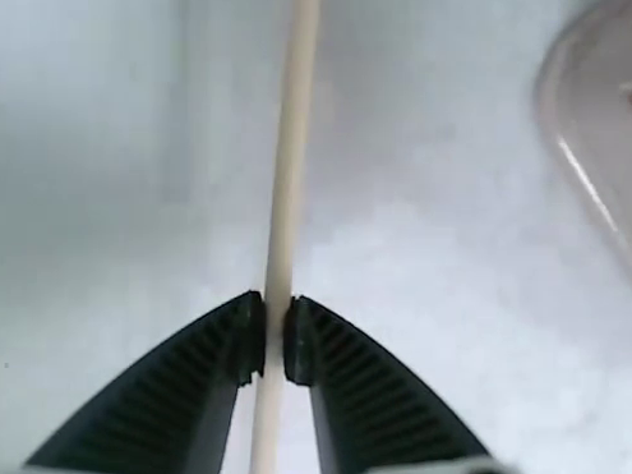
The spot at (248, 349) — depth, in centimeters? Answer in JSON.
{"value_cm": 12.2}
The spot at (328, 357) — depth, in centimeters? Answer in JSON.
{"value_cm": 11.1}
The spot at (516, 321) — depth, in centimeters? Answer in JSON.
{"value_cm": 17.8}
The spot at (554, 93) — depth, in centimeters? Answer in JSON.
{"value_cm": 16.5}
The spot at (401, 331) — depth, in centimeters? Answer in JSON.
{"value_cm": 17.2}
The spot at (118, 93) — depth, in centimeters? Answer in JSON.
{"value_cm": 14.5}
